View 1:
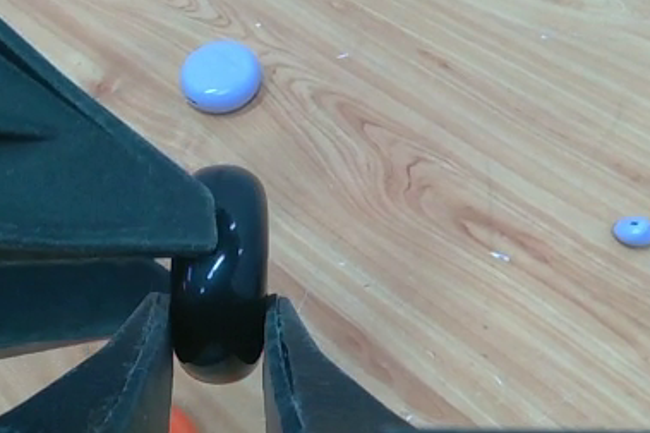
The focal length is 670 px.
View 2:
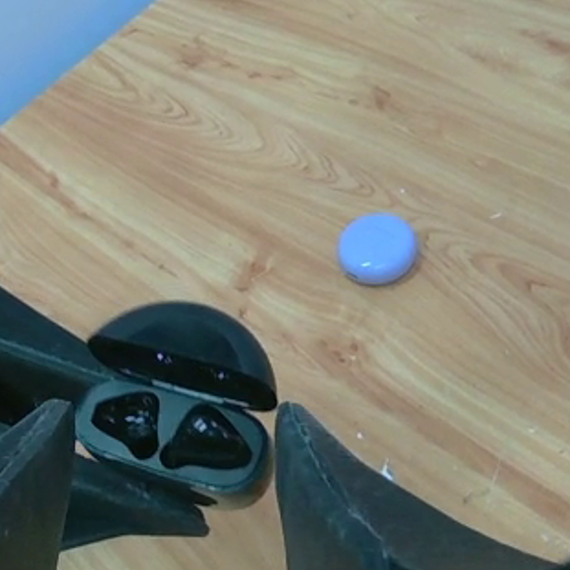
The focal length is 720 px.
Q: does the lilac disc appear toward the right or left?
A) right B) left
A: A)
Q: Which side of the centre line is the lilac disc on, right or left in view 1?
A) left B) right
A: A)
